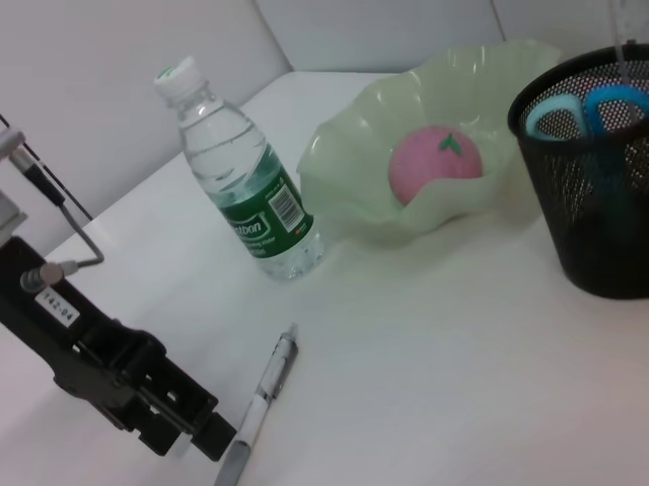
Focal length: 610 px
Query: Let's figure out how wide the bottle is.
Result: Roughly 2.3 inches.
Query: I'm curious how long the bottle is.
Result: Roughly 7.0 inches.
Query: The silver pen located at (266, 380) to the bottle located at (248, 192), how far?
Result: Roughly 5.2 inches.
